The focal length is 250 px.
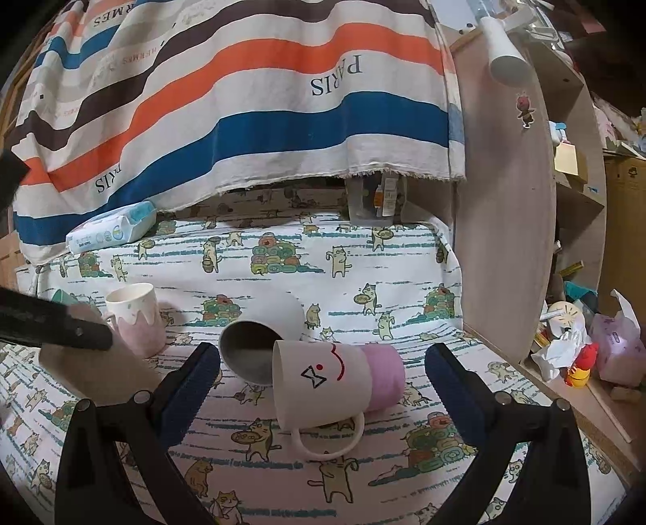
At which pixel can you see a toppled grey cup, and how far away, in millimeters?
(258,335), 298 millimeters

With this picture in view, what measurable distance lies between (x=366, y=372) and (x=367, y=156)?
248mm

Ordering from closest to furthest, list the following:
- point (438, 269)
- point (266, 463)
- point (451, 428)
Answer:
1. point (266, 463)
2. point (451, 428)
3. point (438, 269)

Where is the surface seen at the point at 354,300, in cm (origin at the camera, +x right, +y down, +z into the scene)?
(5.0, 4.5, 39.3)

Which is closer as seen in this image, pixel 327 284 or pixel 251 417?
pixel 251 417

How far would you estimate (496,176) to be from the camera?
26.1cm

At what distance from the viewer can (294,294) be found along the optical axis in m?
0.381

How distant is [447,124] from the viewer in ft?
0.959

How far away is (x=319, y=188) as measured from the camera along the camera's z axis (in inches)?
19.91

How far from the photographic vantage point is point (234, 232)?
1.178 feet

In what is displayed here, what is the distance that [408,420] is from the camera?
0.192 m

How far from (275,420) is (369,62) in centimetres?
43.6

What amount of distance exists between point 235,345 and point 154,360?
13.8 cm

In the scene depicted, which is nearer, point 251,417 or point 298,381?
point 298,381

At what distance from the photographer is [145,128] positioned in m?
0.316

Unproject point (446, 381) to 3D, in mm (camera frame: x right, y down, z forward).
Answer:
(49, 44, 84)

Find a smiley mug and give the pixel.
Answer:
(324, 384)

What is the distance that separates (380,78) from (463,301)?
0.364 metres

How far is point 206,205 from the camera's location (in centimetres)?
47.5
